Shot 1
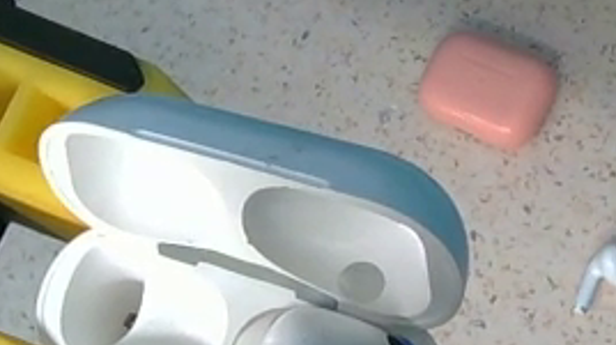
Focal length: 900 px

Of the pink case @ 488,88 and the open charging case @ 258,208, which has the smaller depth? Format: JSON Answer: {"answer": "open charging case"}
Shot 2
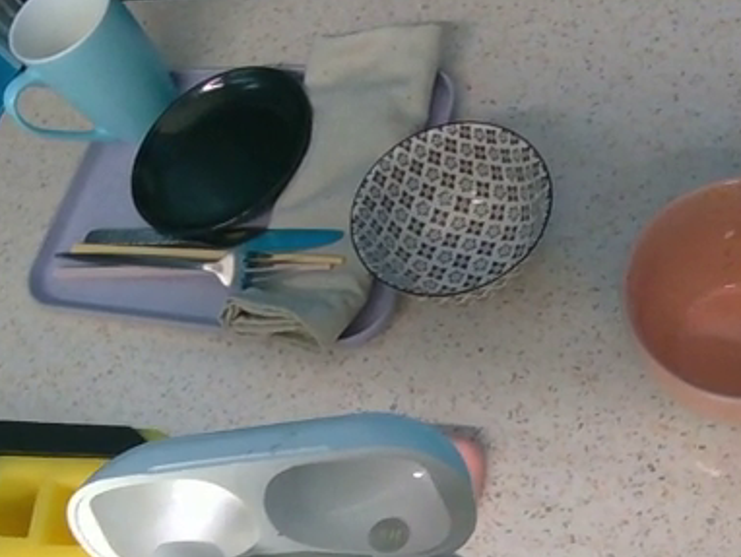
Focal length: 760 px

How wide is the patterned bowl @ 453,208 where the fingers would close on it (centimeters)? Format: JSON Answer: {"answer_cm": 11.6}
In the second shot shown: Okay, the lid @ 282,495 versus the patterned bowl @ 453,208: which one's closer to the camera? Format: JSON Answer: {"answer": "lid"}
